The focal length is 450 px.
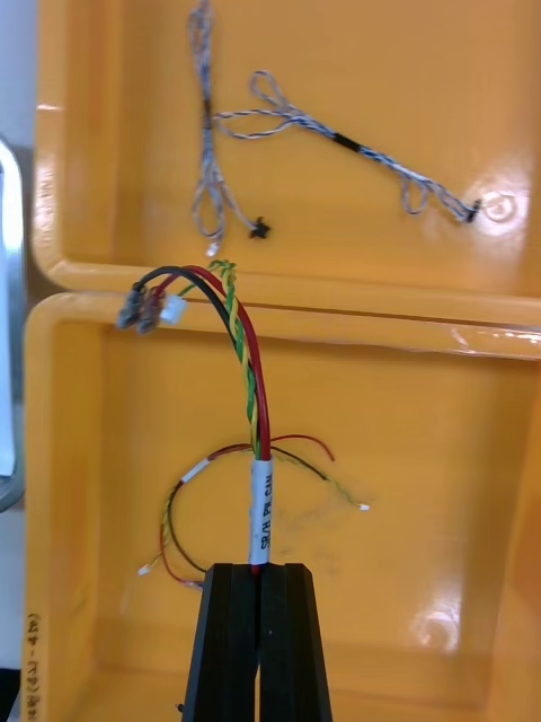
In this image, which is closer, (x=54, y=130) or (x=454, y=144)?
(x=54, y=130)

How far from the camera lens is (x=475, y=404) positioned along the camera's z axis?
0.306 metres

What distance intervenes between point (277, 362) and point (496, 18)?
255mm

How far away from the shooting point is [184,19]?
280 millimetres

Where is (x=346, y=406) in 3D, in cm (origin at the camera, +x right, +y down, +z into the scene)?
(5.9, 3.2, 30.9)

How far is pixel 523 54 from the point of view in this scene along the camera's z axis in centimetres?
27.6

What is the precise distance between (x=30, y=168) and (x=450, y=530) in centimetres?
38.7

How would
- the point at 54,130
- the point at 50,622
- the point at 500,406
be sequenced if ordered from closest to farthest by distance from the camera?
the point at 54,130
the point at 50,622
the point at 500,406

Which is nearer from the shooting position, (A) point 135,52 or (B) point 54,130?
(B) point 54,130

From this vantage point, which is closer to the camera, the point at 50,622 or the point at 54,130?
the point at 54,130

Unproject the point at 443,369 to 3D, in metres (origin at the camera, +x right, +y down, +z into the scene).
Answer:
(0.125, 0.006, 0.303)

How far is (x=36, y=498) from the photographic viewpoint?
0.846 feet

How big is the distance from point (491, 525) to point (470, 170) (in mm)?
245

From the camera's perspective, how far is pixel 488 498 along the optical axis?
1.029 ft

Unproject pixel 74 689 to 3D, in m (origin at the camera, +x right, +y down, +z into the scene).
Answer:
(-0.133, 0.235, 0.314)

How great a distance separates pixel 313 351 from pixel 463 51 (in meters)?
0.211

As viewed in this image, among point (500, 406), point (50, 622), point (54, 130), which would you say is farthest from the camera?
point (500, 406)

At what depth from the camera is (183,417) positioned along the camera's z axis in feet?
1.032

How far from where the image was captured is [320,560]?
1.063ft

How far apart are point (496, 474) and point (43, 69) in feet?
1.219

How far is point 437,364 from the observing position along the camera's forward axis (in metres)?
0.303

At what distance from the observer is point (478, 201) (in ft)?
0.934

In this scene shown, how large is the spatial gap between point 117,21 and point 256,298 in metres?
0.207
